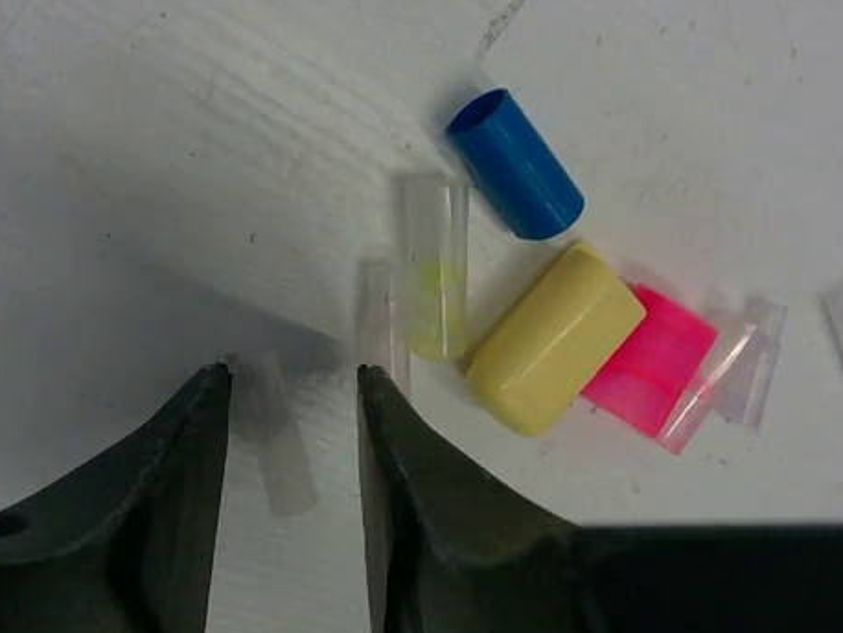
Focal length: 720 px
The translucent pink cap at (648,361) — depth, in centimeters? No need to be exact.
17 centimeters

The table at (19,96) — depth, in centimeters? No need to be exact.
13 centimeters

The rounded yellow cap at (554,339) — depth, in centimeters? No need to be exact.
15 centimeters

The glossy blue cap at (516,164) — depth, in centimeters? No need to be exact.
14 centimeters

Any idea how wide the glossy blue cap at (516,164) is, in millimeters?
16 millimeters

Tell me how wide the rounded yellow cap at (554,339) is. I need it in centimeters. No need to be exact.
2 centimeters

